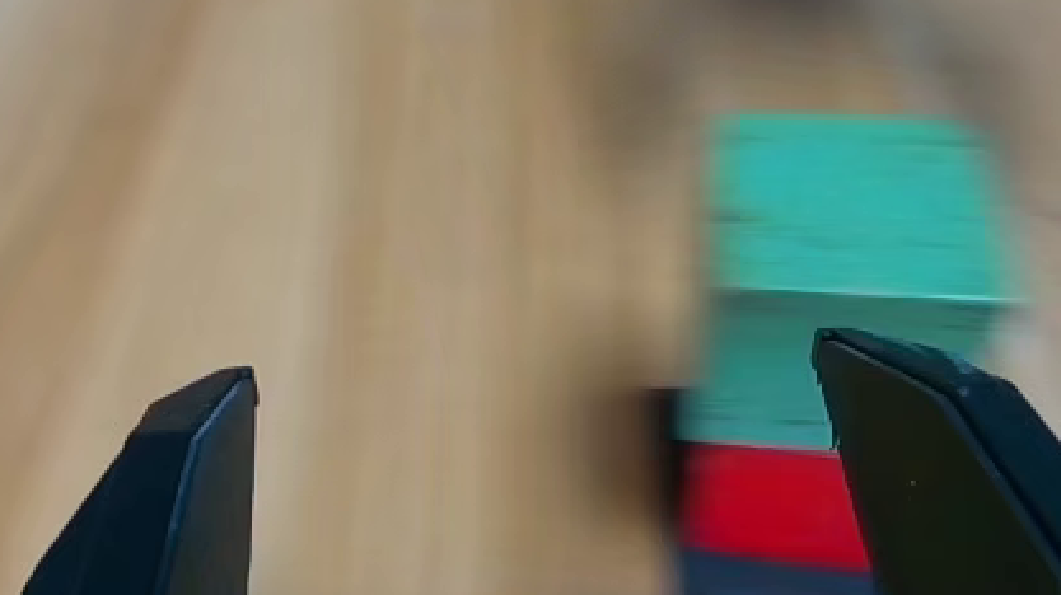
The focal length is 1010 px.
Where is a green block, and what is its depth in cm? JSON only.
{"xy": [853, 222], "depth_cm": 16.0}
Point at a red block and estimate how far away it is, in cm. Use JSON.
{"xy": [774, 504], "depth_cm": 18.8}
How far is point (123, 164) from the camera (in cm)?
29.3
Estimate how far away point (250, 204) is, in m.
0.277
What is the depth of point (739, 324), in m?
0.159
